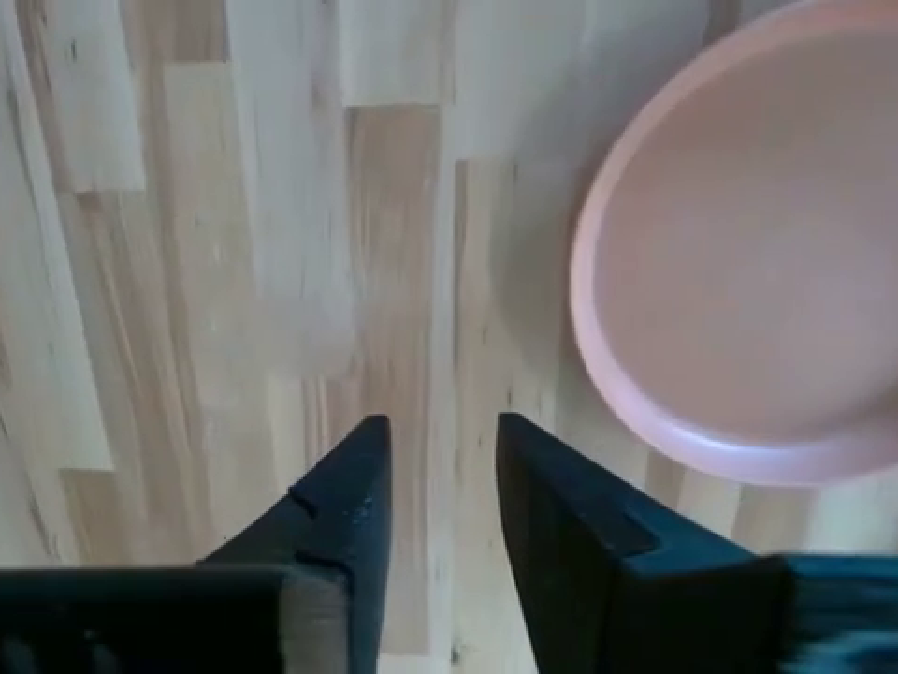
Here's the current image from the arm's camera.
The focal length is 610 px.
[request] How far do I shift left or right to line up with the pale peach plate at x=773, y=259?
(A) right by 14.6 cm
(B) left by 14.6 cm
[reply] (A) right by 14.6 cm
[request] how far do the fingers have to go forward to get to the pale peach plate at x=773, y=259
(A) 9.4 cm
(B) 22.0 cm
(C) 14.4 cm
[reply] (C) 14.4 cm
